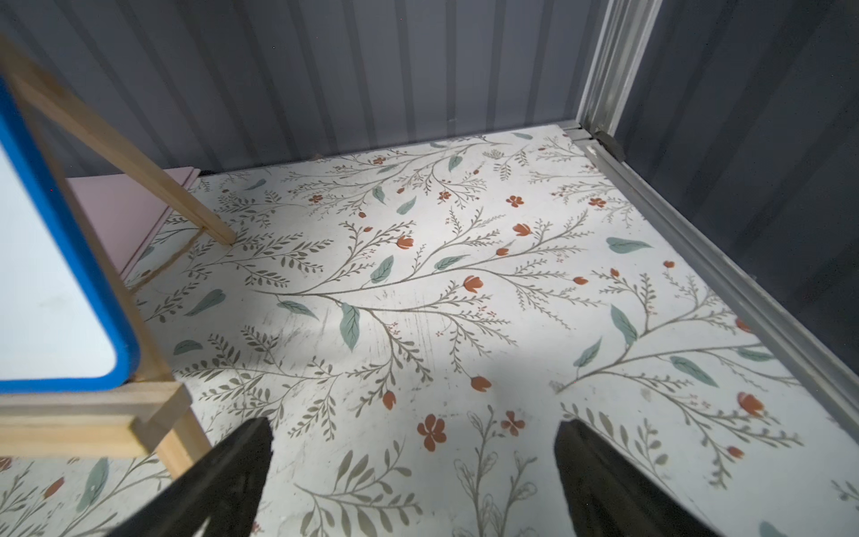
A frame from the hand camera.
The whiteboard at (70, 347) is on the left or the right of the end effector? left
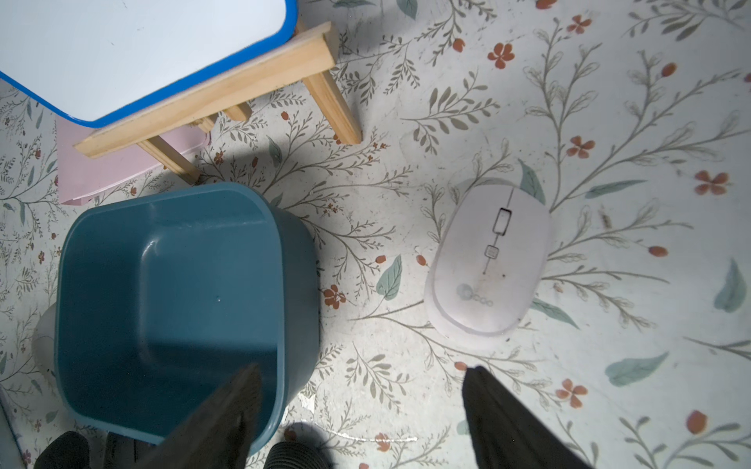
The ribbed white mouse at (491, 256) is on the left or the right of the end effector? right
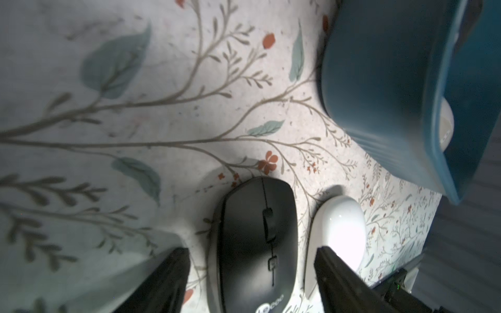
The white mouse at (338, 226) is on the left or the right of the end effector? right
